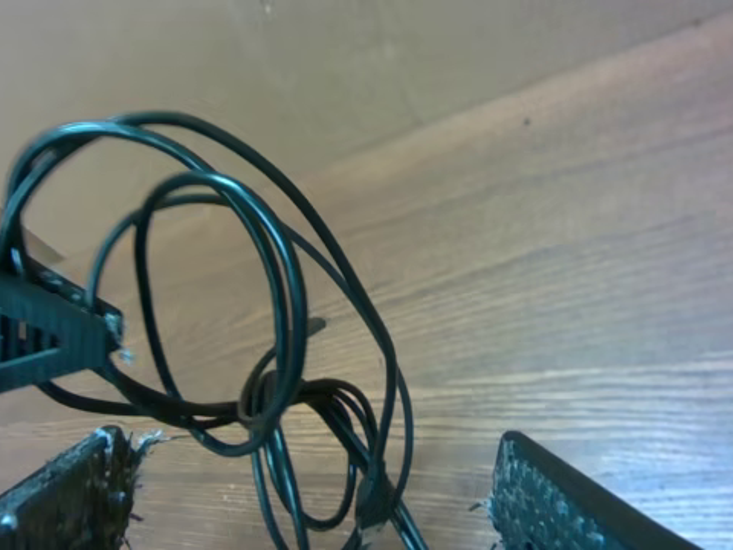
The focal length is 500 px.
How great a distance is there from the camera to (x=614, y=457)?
327mm

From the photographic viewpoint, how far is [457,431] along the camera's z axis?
384mm

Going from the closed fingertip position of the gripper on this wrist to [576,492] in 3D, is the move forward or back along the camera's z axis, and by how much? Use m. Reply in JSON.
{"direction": "back", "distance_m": 0.023}

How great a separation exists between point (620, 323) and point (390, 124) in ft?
1.298

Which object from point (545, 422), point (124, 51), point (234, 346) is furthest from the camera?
point (124, 51)

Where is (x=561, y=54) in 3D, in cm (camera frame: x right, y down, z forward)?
(21.5, -24.5, 56.8)

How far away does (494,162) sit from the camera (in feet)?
1.795

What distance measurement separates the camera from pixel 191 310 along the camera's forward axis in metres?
0.654

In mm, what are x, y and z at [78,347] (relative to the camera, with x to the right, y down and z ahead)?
(-93, 23, 151)

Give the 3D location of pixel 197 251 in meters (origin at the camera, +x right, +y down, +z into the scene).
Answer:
(-0.260, -0.036, 0.741)

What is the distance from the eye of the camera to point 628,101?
0.510 m

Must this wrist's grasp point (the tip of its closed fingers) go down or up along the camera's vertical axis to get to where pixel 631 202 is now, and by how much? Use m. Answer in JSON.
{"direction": "up", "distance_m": 0.096}

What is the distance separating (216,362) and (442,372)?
0.278 meters

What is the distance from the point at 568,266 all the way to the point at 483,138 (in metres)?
0.217

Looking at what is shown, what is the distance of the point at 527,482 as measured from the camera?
83 mm

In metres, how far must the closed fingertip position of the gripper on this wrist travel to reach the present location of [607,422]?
0.305

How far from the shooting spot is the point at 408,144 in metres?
0.648

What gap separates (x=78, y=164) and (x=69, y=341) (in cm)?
75.6

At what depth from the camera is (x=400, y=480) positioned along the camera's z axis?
37.9 cm

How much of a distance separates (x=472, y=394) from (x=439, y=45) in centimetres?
39.7

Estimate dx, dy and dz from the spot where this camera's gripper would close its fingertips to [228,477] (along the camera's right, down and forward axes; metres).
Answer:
(-0.121, 0.156, 0.361)

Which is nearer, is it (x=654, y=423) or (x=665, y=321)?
(x=654, y=423)

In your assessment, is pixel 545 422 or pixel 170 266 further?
pixel 170 266

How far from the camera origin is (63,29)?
0.595 metres

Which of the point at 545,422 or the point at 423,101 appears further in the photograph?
the point at 423,101

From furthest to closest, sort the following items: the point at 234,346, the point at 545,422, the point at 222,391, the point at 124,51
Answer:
the point at 124,51, the point at 234,346, the point at 222,391, the point at 545,422

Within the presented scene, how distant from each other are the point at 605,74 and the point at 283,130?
0.394 meters
